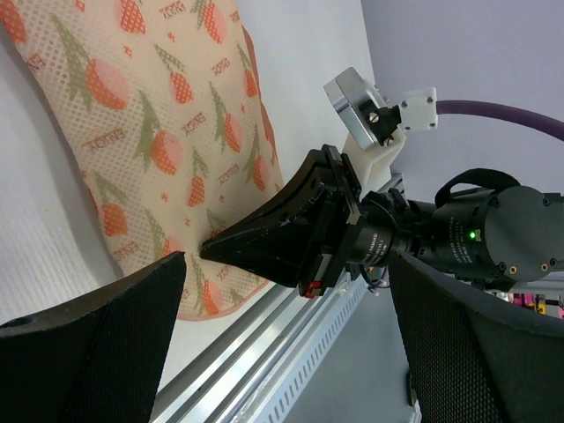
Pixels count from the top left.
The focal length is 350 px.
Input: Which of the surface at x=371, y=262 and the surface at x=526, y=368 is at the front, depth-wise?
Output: The surface at x=526, y=368.
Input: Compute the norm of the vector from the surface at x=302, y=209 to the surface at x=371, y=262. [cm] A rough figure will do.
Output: 7 cm.
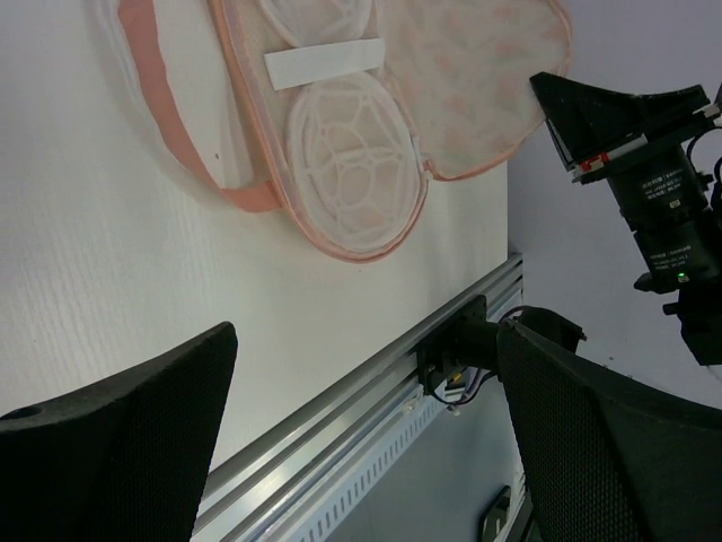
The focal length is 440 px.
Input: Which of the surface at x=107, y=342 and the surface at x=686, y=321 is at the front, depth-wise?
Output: The surface at x=107, y=342.
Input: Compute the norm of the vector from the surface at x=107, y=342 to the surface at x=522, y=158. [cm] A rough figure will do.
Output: 72 cm.
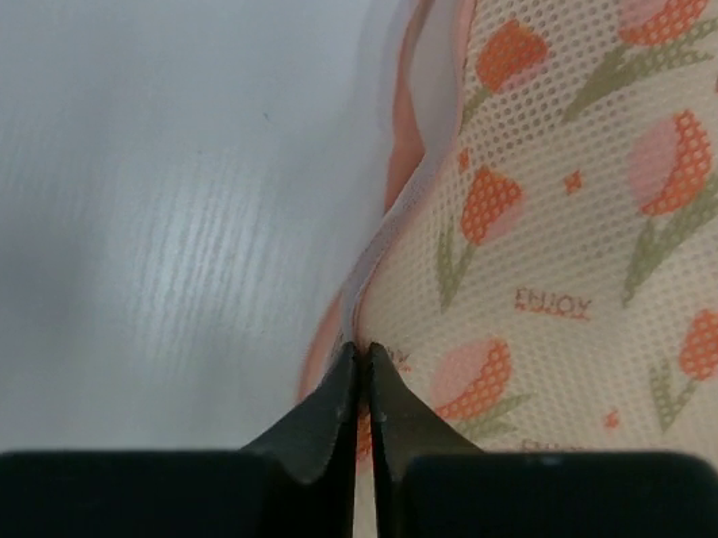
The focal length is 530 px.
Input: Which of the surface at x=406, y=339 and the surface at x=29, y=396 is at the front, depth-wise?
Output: The surface at x=406, y=339.
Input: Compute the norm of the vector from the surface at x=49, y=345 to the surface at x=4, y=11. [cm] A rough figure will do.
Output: 11 cm.
